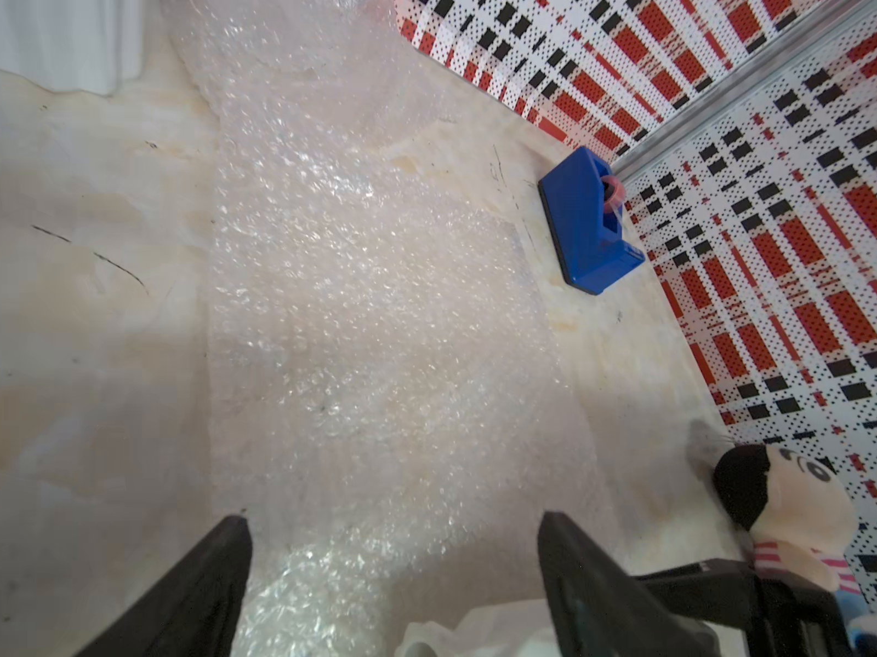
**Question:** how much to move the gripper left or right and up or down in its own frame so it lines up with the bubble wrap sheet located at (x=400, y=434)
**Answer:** Shift 5 millimetres to the right and 67 millimetres down.

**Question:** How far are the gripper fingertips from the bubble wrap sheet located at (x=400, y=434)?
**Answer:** Close to 126 millimetres.

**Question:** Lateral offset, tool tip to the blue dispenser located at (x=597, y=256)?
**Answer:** Probably 222 millimetres to the right.

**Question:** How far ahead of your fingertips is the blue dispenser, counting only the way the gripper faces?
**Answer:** Close to 325 millimetres.

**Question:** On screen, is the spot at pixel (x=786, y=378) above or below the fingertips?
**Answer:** The spot at pixel (x=786, y=378) appears above the fingertips in the camera image.

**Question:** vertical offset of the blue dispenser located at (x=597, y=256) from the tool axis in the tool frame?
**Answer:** The TCP, moving up or down in gripper coordinates to center on the blue dispenser located at (x=597, y=256), needs to go 30 millimetres down.

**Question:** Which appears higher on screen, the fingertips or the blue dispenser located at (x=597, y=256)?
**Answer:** The blue dispenser located at (x=597, y=256) is higher in the picture.

